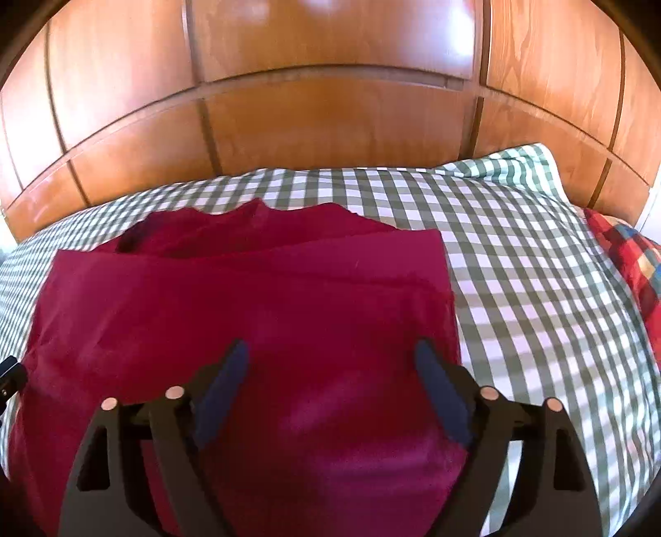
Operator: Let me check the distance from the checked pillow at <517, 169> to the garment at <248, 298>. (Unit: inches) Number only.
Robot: 17
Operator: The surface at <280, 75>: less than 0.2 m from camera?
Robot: no
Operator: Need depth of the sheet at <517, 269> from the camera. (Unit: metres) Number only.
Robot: 0.19
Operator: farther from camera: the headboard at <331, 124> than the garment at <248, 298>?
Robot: yes
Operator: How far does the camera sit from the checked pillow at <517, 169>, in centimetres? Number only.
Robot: 30
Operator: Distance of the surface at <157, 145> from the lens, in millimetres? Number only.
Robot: 313
